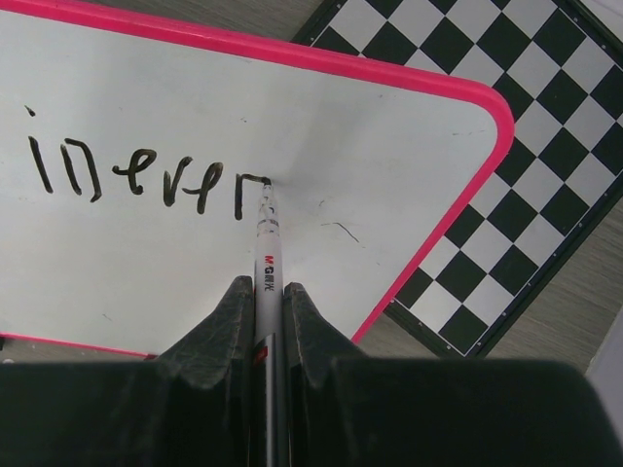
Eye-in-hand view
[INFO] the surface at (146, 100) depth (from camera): 0.156 m
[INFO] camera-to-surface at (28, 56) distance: 0.141 m
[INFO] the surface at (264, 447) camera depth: 0.084 m
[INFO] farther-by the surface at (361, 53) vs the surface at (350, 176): 0.178 m
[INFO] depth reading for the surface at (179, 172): 0.186 m
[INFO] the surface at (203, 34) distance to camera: 0.137 m
